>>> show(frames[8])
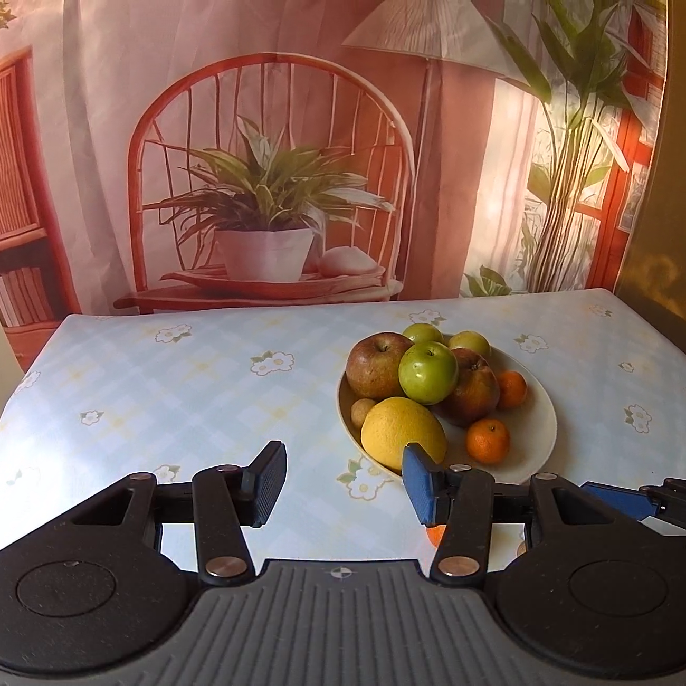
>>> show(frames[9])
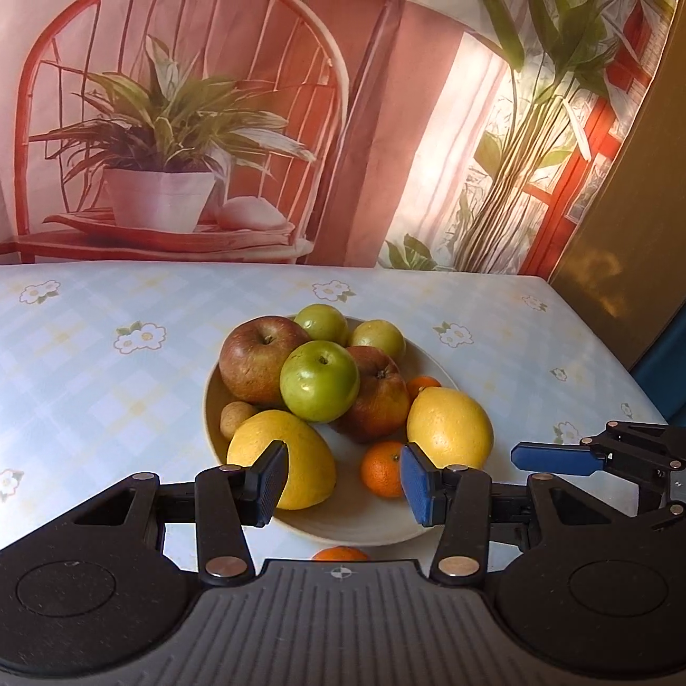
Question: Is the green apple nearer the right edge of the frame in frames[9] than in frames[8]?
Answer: no

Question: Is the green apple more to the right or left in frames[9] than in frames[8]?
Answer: left

